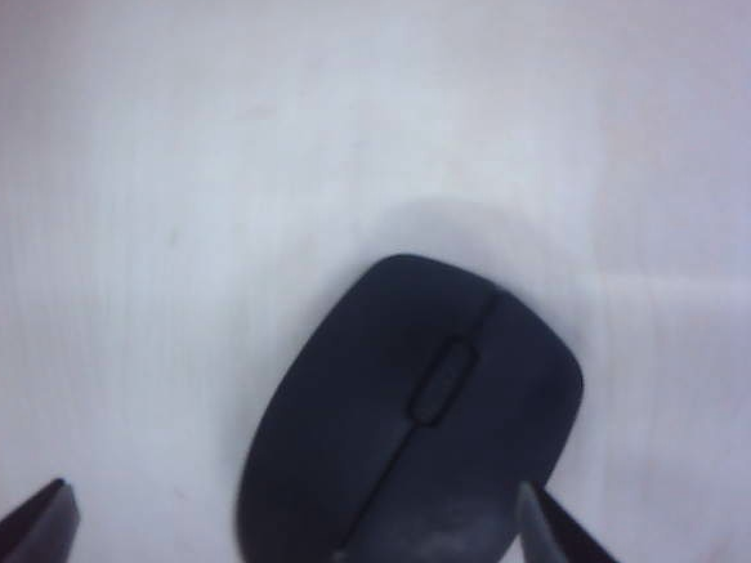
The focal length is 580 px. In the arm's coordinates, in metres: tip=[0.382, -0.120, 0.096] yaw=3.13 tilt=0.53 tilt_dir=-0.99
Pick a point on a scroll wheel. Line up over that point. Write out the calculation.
Scroll wheel: pixel (437, 383)
Going straight down, the gripper lands at: (351, 425)
Offset right in the picture ≈ 0.018 m
Offset up in the picture ≈ 0.010 m
Picture right, in the arm's axes = (cos(yaw), sin(yaw)) = (cos(3.13), sin(3.13)) = (-1.000, 0.012)
Picture up, in the arm's axes = (-sin(yaw), cos(yaw)) = (-0.012, -1.000)
Move = offset right × picture right + offset up × picture up = 0.018 × (-1.000, 0.012) + 0.010 × (-0.012, -1.000) = (-0.018, -0.010) m
Target = tip + move = (0.382, -0.120) + (-0.018, -0.010) = (0.364, -0.130) m
Distance to move = √((-0.018)² + (-0.010)²) = 0.021 m
Lined up already (within 0.02 m)? 0.021 ≥ 0.02, so no
